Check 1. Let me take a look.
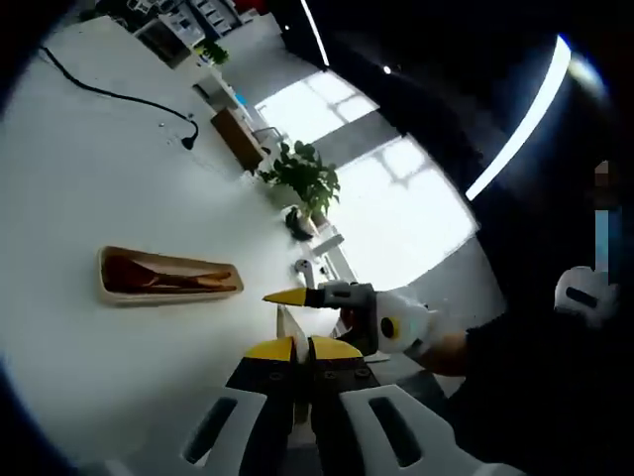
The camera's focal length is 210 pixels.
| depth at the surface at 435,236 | 2385 millimetres |
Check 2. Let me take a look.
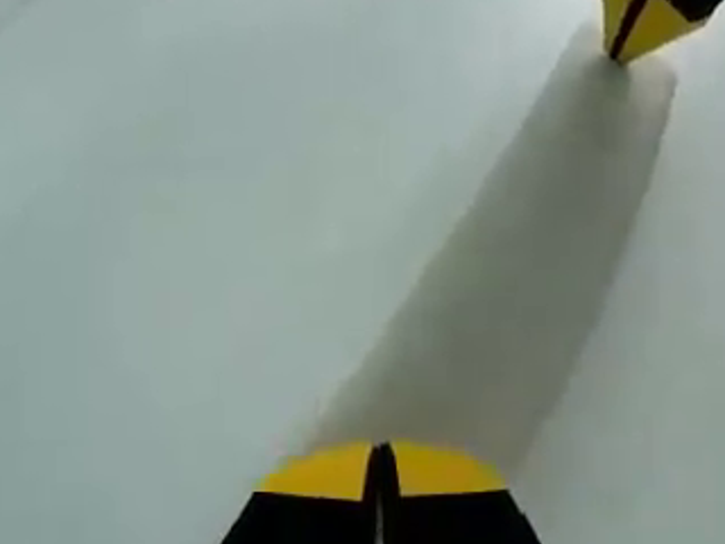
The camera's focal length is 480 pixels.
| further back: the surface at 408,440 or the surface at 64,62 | the surface at 64,62 |
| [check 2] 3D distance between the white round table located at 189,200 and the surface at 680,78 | 274 millimetres |
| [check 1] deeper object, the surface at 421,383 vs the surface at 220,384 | the surface at 421,383 |
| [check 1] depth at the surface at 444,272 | 2256 millimetres |
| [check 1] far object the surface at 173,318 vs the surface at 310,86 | the surface at 310,86 |
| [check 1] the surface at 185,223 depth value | 306 millimetres |
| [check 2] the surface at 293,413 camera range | 159 millimetres |
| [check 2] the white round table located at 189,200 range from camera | 188 millimetres |
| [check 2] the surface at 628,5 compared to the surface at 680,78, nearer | the surface at 628,5 |
